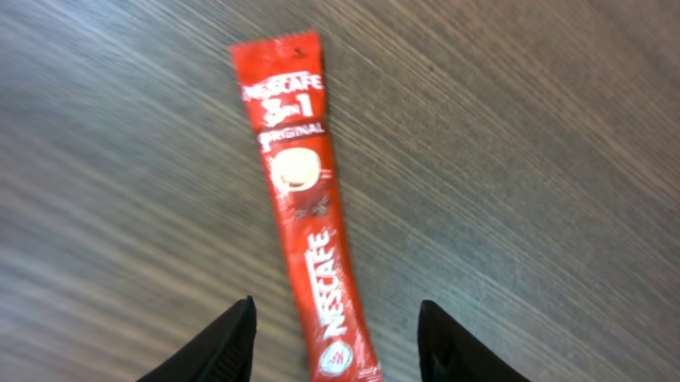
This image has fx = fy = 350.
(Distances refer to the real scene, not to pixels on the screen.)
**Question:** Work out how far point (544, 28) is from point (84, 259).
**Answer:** 223 millimetres.

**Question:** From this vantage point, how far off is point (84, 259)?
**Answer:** 132 millimetres.

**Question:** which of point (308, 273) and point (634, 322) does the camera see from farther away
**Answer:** Point (634, 322).

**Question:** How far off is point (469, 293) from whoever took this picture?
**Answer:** 167 millimetres.

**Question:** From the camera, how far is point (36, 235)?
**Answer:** 128 millimetres.

